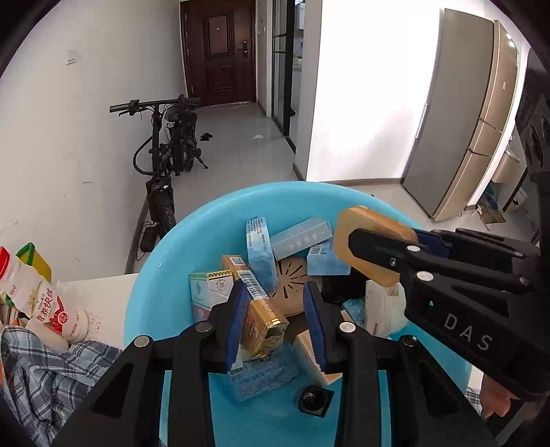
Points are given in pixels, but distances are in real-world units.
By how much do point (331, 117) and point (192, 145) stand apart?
1.086 metres

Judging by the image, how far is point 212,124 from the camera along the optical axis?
257.2 centimetres

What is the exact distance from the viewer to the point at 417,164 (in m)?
1.410

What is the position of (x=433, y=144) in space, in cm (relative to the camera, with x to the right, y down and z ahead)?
(121.3, -66.7, 116.6)

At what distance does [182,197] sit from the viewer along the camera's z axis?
1531 millimetres

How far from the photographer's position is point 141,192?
1.363m

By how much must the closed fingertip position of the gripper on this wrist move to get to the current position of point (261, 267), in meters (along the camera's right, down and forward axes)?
(-0.012, -0.004, 0.053)

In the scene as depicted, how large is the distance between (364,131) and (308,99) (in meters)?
0.461

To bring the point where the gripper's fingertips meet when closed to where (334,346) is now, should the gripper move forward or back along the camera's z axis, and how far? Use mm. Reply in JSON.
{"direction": "back", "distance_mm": 65}

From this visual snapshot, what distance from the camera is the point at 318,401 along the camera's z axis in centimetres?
14.9

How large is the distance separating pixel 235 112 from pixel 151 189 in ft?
8.377

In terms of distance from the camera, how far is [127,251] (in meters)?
1.082

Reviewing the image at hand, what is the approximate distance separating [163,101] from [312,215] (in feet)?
3.366

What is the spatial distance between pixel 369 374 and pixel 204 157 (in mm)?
2188

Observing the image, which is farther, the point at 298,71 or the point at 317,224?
the point at 298,71

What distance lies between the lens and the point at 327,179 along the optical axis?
1572mm

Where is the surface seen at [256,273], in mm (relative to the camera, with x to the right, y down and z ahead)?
(-16, 36, 186)

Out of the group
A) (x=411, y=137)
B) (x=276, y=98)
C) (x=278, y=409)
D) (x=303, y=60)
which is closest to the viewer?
(x=278, y=409)

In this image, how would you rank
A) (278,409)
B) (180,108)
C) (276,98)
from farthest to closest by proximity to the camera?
(276,98)
(180,108)
(278,409)

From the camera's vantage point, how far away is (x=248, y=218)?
9.23 inches

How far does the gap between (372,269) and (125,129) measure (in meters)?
1.623

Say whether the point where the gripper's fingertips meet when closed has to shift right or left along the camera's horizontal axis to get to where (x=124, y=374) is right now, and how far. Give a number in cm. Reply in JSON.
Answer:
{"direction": "left", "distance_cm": 5.0}

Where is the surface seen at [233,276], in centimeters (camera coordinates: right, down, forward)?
(-3.5, 3.6, 17.1)

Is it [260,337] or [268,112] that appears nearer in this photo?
[260,337]

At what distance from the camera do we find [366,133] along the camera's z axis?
128.8 cm

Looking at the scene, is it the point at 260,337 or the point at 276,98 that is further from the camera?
the point at 276,98

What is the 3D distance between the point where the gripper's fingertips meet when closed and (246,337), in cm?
6.3
